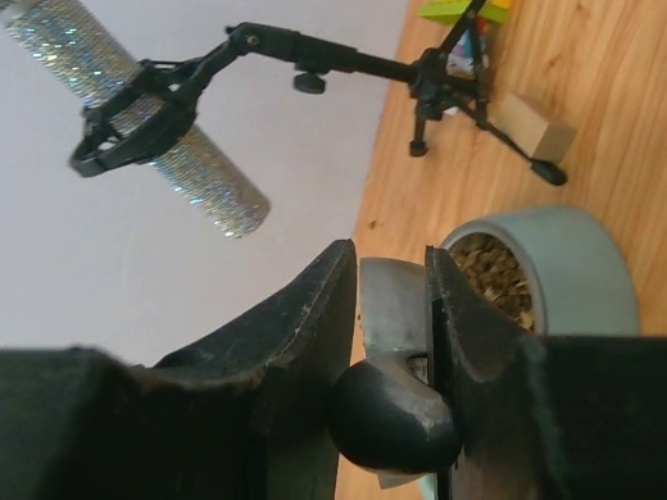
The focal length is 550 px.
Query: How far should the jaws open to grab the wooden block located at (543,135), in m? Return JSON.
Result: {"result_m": 0.027}
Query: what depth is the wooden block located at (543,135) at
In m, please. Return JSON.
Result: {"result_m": 0.340}
